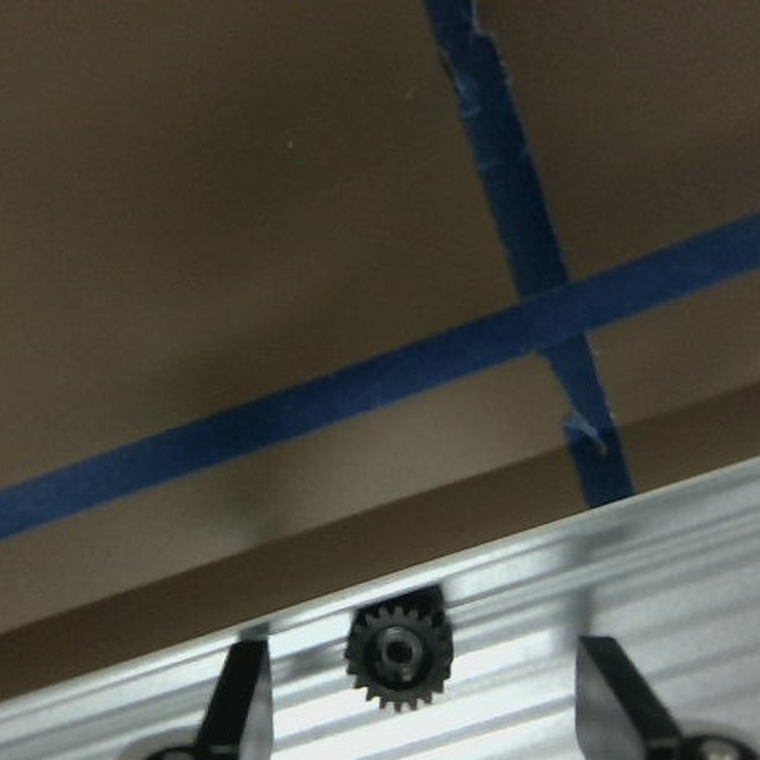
The width of the small black bearing gear is 0.8 in.
Relative to the camera, the small black bearing gear sits at a depth of 6.0 in.
